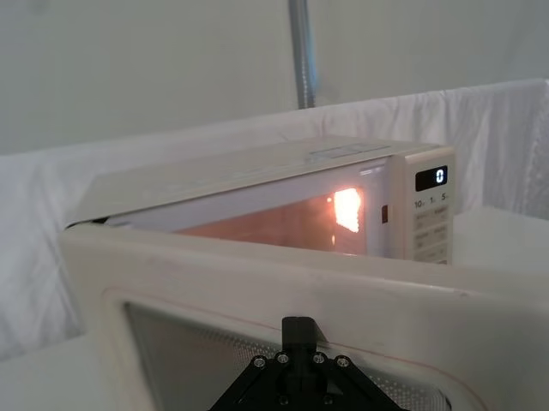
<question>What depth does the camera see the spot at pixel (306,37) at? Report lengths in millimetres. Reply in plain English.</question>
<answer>In this image, the depth of the spot at pixel (306,37) is roughly 929 mm.</answer>
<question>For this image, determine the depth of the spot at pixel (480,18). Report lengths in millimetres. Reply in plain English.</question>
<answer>Looking through the camera, the spot at pixel (480,18) is about 1130 mm away.</answer>
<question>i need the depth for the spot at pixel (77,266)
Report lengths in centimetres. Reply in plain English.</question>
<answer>The estimated depth of the spot at pixel (77,266) from the camera is 25.9 cm.</answer>
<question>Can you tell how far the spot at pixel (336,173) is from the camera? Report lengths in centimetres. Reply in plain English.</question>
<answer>The distance between the lens and the spot at pixel (336,173) is 37.6 cm.</answer>
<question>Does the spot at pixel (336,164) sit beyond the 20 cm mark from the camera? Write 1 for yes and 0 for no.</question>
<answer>1</answer>
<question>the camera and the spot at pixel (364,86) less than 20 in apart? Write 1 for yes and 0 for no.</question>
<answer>0</answer>
